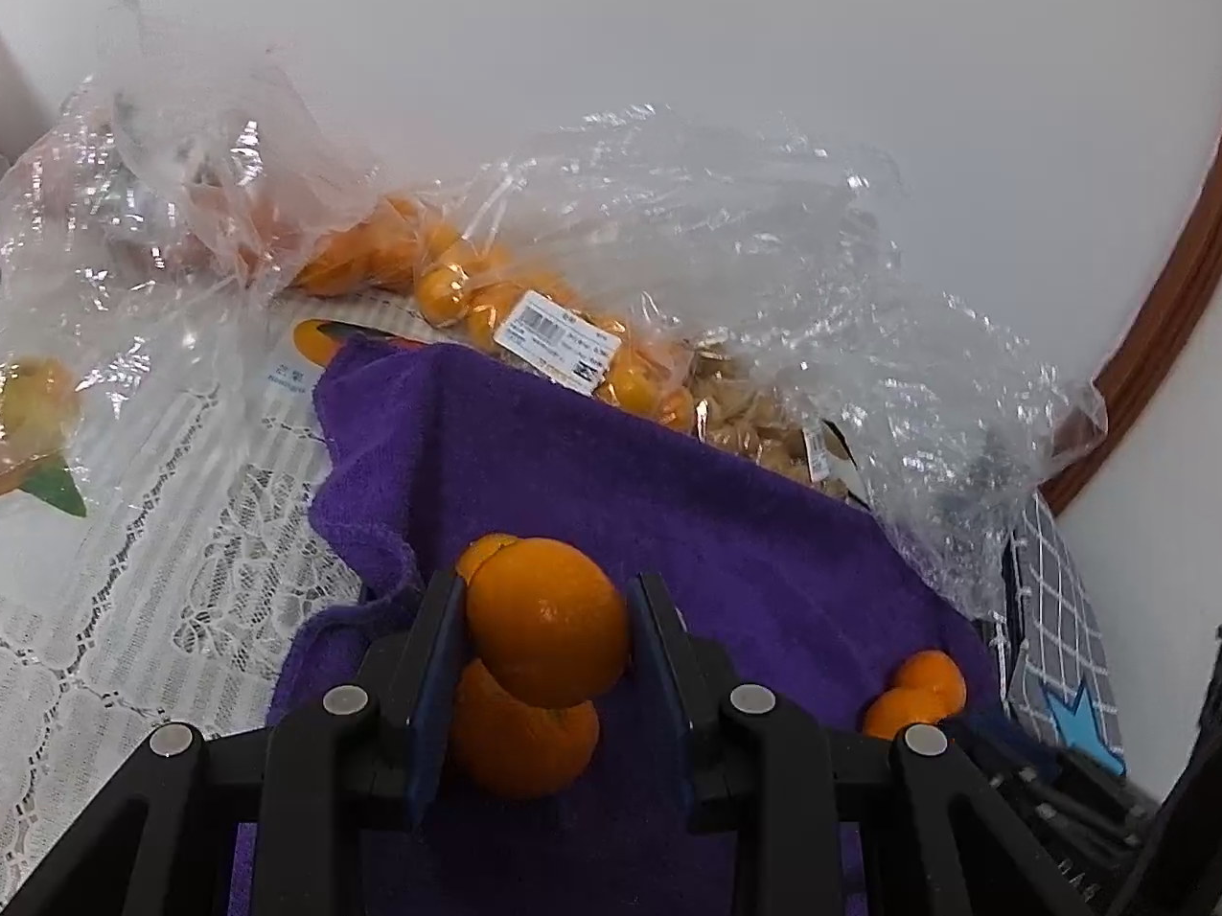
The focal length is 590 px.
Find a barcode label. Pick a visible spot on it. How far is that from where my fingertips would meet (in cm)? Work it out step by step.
Where the fingertips would meet: pixel (546, 590), depth ≈ 13.1 cm
Barcode label: pixel (564, 346), depth ≈ 30.6 cm
Forward = object depth - fingertip depth = 30.6 - 13.1 = 17.5 cm
Right of the fingertips ≈ 0.9 cm
Down from the fingertips ≈ -8.2 cm
Straight-line distance = sqrt(forward^2 + right^2 + down^2) = sqrt(17.5^2 + 0.9^2 + (-8.2)^2) = 19.3 cm
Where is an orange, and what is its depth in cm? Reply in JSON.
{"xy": [547, 622], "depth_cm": 10.4}
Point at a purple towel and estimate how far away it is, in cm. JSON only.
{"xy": [510, 907], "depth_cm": 11.5}
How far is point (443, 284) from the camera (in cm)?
30.2
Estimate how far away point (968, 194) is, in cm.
36.7
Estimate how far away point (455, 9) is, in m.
0.290
